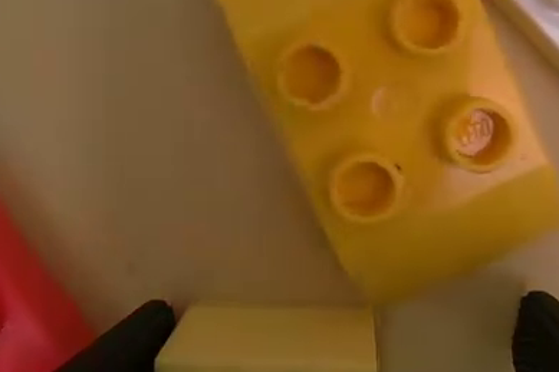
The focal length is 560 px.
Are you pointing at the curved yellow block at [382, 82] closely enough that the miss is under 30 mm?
No
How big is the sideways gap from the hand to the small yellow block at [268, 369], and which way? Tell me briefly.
It comes to 12 mm left.
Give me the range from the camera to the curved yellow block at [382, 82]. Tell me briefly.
77 mm from the camera.
